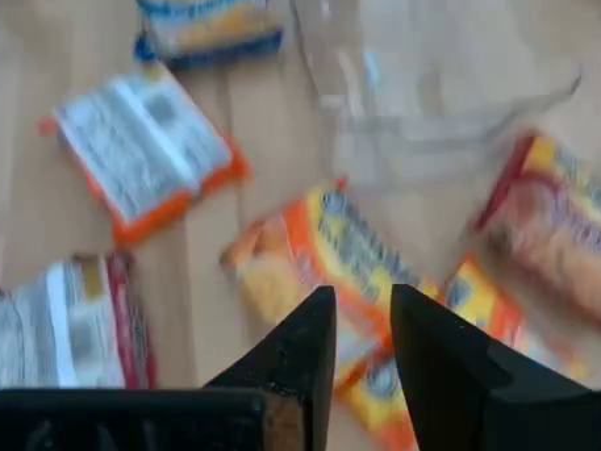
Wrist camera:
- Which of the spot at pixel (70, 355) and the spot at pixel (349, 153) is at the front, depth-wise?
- the spot at pixel (70, 355)
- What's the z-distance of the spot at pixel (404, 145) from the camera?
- 35.4 centimetres
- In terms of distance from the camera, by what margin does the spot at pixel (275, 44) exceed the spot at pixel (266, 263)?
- 10.2 centimetres
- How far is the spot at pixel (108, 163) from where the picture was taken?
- 32.4 centimetres
